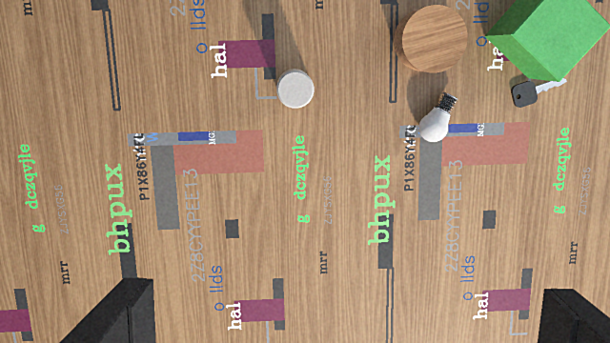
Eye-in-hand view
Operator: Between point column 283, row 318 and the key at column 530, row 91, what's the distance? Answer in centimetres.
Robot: About 28.5 centimeters
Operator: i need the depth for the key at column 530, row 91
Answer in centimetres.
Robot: About 42.2 centimeters
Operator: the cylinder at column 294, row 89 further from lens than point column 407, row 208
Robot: No
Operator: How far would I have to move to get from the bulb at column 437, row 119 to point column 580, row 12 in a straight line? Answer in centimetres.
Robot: About 12.2 centimeters
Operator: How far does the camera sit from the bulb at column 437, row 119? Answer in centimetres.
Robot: About 40.8 centimeters
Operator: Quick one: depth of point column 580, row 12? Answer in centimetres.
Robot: About 36.3 centimeters
